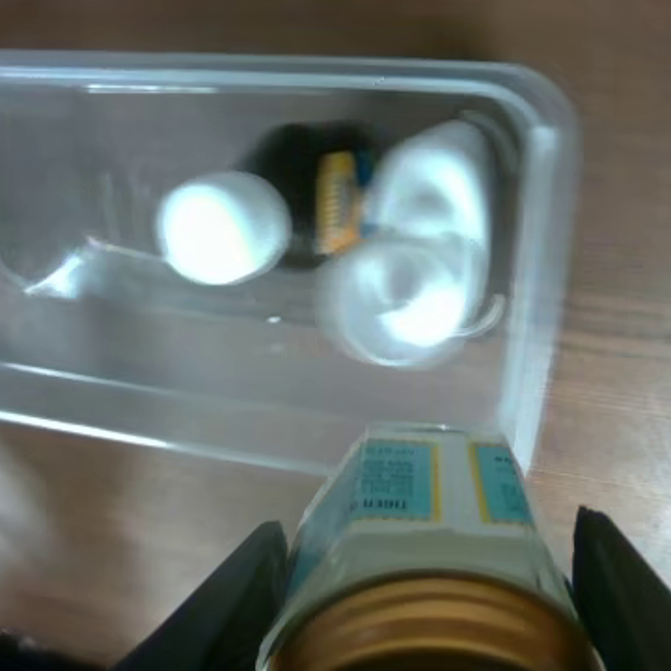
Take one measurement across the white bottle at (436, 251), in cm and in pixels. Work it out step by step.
Real size ≈ 3.8 cm
Edge pixels: (365, 215), (486, 277)
Apparent size = √((486 − 365)² + (277 − 215)²) = 136 px
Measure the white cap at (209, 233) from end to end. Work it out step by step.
Real size ≈ 3.7 cm
Edge pixels: (163, 252), (284, 203)
Apparent size = √((284 − 163)² + (252 − 203)²) = 131 px
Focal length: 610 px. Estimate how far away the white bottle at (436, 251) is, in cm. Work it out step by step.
Distance from the camera = focal length × real size ÷ apparent size = 610 × 3.8 ÷ 136 = 17.0 cm
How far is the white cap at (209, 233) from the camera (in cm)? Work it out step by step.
Distance from the camera = focal length × real size ÷ apparent size = 610 × 3.7 ÷ 131 = 17.2 cm
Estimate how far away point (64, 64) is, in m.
0.283
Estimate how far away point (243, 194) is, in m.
0.167
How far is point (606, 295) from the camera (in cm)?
26.4
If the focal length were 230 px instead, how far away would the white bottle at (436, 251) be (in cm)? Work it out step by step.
Distance from the camera = focal length × real size ÷ apparent size = 230 × 3.8 ÷ 136 = 6.4 cm
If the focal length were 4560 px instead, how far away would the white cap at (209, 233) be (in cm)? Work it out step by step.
Distance from the camera = focal length × real size ÷ apparent size = 4560 × 3.7 ÷ 131 = 128.8 cm
